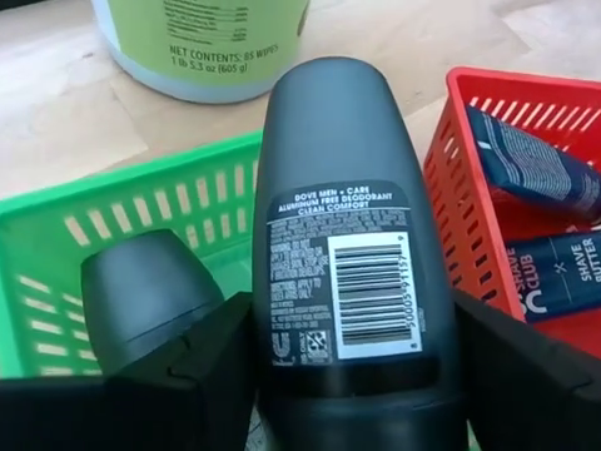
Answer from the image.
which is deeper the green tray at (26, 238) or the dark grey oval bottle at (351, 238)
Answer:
The green tray.
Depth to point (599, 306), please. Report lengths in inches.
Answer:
6.4 inches.
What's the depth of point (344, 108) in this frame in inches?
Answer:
3.9 inches.
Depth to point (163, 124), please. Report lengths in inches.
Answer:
8.4 inches.
